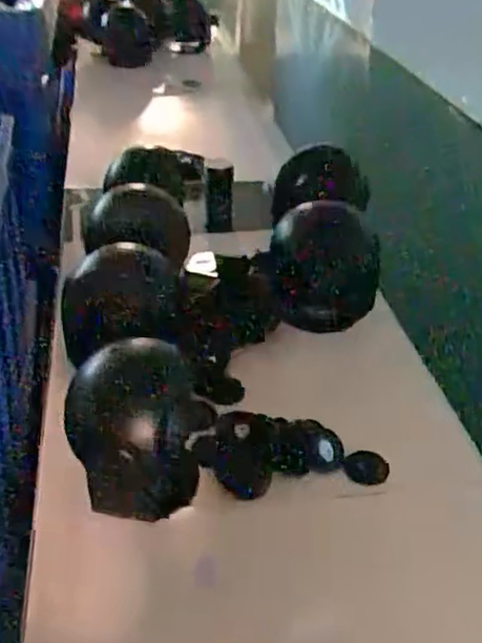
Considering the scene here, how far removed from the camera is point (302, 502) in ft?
1.880

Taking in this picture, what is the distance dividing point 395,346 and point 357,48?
1.735 metres

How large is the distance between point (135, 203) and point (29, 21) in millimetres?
1055

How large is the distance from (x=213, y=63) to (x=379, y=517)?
4.539 ft

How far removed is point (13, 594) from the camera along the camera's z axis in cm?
64.5

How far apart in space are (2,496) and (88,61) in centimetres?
135.1

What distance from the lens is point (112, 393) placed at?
0.542m

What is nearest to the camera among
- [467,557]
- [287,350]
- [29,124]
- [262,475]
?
[467,557]

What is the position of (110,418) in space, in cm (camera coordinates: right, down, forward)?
(-10.1, 7.6, 54.4)

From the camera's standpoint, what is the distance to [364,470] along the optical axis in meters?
0.598

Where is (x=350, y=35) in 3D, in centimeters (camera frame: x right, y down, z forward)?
(34.1, -89.4, 220.0)

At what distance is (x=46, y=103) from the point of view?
1626 millimetres

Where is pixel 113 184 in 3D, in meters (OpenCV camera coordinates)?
(-0.140, -0.151, 0.770)

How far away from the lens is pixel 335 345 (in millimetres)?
742

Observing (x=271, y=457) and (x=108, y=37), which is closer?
(x=271, y=457)

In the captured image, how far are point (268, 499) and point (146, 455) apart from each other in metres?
0.108

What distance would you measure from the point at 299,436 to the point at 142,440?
0.143m

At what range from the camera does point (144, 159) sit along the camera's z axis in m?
0.790

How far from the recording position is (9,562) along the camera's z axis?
66.5 centimetres

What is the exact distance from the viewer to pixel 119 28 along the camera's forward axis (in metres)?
1.710

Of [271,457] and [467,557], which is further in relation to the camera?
[271,457]

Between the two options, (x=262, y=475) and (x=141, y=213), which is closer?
(x=262, y=475)

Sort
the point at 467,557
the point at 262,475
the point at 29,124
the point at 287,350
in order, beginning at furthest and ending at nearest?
the point at 29,124
the point at 287,350
the point at 262,475
the point at 467,557
